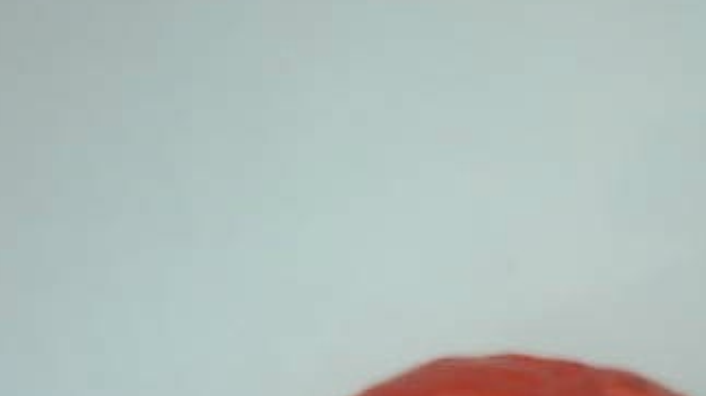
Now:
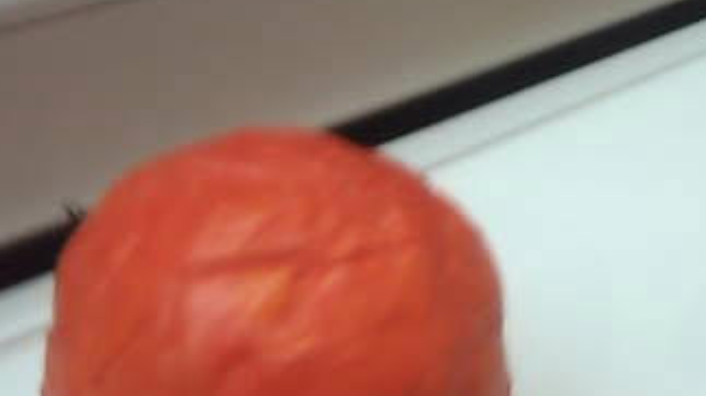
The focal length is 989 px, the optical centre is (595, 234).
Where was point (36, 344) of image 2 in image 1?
out of view
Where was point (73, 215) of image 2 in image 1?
out of view
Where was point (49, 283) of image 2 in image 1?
out of view
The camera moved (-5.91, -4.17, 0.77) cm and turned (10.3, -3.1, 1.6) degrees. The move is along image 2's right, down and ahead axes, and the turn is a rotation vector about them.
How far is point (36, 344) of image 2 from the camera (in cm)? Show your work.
Match in image 1: out of view, so can't triangulate
Estimated depth ≈ 20.2 cm
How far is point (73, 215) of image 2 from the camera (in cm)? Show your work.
Match in image 1: out of view, so can't triangulate
Estimated depth ≈ 22.7 cm
